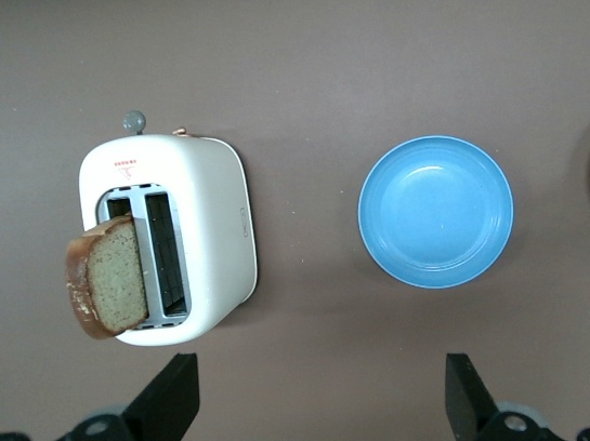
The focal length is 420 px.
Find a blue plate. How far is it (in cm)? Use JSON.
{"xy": [436, 198], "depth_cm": 55.2}
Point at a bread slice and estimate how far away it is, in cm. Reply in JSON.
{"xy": [102, 261], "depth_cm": 37.6}
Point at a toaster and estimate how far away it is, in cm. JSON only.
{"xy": [179, 182], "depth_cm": 41.9}
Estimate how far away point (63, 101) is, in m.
0.583
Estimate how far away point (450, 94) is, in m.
0.545
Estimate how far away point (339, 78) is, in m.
0.553
